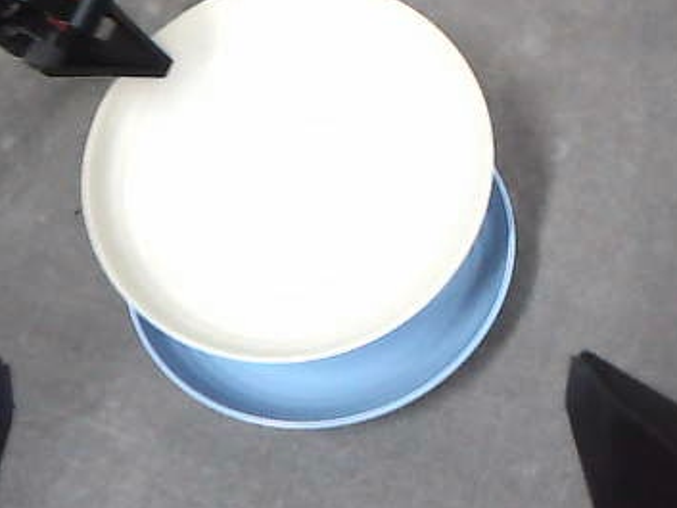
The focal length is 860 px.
The point at (585,495) is how far from the camera? In centimetres, please. Answer in a sentence.
=> The estimated depth of the point at (585,495) from the camera is 38.8 centimetres.
Depth of the point at (541,69) from the viewer? In centimetres, please. Answer in a sentence.
=> The camera is separated from the point at (541,69) by 50.6 centimetres.
At what distance from the camera does the point at (104,119) appear? In centimetres, please. Answer in a sentence.
=> Looking through the camera, the point at (104,119) is about 42.3 centimetres away.
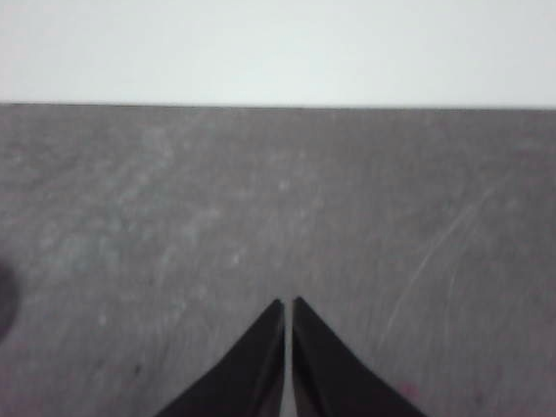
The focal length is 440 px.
The point at (100,347) is how far from the camera? In centimetres, please. Answer in a sentence.
=> The estimated depth of the point at (100,347) from the camera is 28.3 centimetres.
Depth of the point at (155,253) from the viewer? In centimetres, please. Answer in a sentence.
=> The camera is separated from the point at (155,253) by 37.1 centimetres.
At what distance from the camera does the point at (305,88) appear? In centimetres, please. Answer in a sentence.
=> Looking through the camera, the point at (305,88) is about 69.7 centimetres away.
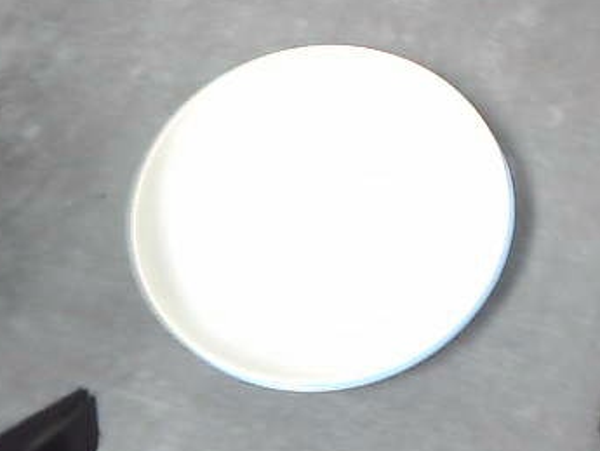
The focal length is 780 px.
The point at (220,390) is how far from the camera? In centimetres, please. Answer in a sentence.
=> The estimated depth of the point at (220,390) from the camera is 41.3 centimetres.
Depth of the point at (343,345) from the viewer? In centimetres, please. Answer in a sentence.
=> The camera is separated from the point at (343,345) by 40.1 centimetres.
At what distance from the camera does the point at (124,37) appear? In centimetres, please. Answer in a sentence.
=> Looking through the camera, the point at (124,37) is about 55.2 centimetres away.
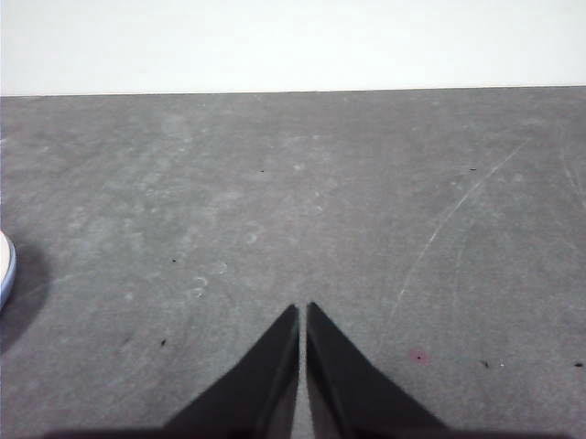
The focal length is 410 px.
The point at (545,262) is how far from the camera? In centimetres, please. Answer in a sentence.
=> The estimated depth of the point at (545,262) from the camera is 31.6 centimetres.
Depth of the point at (361,242) from the viewer? In centimetres, please. Answer in a sentence.
=> The camera is separated from the point at (361,242) by 34.4 centimetres.
At what distance from the camera does the point at (320,80) appear? In centimetres, please. Answer in a sentence.
=> Looking through the camera, the point at (320,80) is about 68.3 centimetres away.
